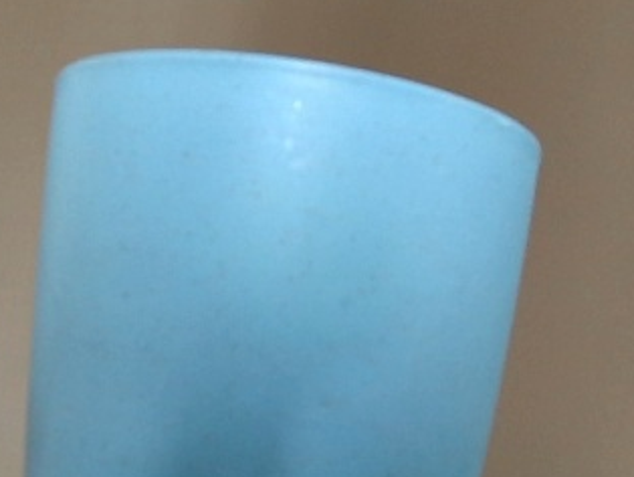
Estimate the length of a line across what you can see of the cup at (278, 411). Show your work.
True size ≈ 6.2 cm
Edge pixels: (32, 390), (488, 429)
Size in the image = √((488 − 32)² + (429 − 390)²) = 458 px
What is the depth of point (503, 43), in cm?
53.4
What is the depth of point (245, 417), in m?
0.09
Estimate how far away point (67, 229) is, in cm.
9.6
